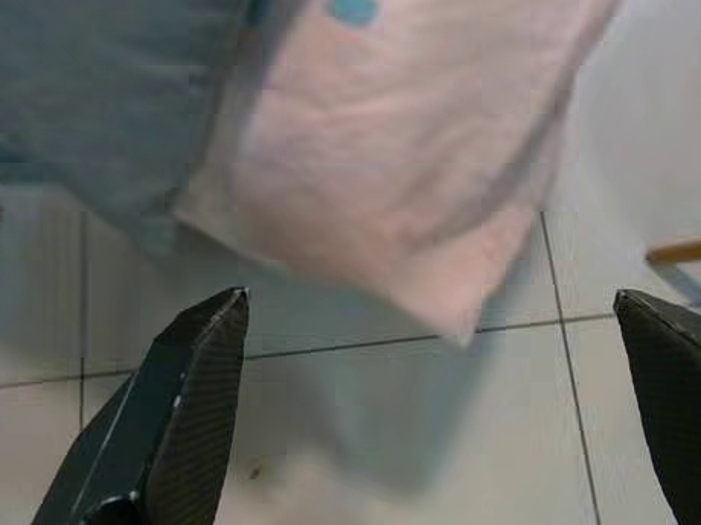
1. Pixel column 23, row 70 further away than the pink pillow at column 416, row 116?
No
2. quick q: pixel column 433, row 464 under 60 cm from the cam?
No
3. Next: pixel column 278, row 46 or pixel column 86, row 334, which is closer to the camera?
Pixel column 278, row 46
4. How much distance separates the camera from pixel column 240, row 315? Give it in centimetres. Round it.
Roughly 11 cm
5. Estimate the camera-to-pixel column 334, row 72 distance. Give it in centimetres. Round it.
Roughly 31 cm
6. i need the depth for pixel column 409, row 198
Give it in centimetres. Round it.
Roughly 32 cm
